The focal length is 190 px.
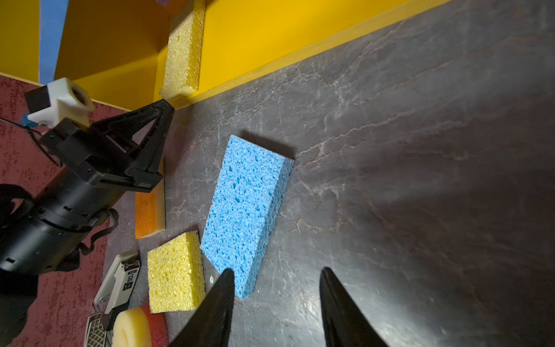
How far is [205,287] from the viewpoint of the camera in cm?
22.0

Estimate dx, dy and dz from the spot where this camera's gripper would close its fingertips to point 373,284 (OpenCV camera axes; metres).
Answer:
(0.060, 0.013, 0.021)

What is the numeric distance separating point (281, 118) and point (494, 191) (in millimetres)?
138

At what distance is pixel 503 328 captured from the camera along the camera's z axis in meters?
0.084

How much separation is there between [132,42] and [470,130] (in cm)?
45.6

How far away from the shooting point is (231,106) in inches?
8.81

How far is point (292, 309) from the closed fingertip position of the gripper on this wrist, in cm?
7.4

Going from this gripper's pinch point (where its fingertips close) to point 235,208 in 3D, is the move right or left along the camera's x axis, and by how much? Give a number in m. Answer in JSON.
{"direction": "left", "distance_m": 0.036}

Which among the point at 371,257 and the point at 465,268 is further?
the point at 371,257

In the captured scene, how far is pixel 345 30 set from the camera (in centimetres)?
13.3

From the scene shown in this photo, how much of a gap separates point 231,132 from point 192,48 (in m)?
0.122

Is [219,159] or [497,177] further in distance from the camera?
[219,159]

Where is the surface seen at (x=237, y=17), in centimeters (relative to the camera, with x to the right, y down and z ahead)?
(-3.8, -15.5, 21.2)

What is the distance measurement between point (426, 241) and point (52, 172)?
0.726m

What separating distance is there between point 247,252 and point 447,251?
0.132m

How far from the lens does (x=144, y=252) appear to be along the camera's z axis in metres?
0.340

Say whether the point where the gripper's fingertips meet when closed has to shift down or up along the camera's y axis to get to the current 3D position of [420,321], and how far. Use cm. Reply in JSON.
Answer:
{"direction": "down", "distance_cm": 2.3}

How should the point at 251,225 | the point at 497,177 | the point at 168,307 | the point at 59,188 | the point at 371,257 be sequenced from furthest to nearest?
the point at 168,307 > the point at 59,188 > the point at 251,225 > the point at 371,257 > the point at 497,177

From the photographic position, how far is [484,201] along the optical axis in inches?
3.61

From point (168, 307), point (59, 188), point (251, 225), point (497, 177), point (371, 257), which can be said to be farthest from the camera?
point (168, 307)

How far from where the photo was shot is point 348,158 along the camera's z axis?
5.29 inches

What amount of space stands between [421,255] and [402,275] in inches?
0.58

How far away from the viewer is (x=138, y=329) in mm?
248

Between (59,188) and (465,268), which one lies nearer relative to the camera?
(465,268)

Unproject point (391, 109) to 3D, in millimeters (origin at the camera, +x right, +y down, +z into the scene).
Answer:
(73, -35, 120)

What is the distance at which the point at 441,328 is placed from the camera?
9.6 cm

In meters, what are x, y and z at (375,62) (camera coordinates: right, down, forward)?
(0.068, -0.067, 0.129)
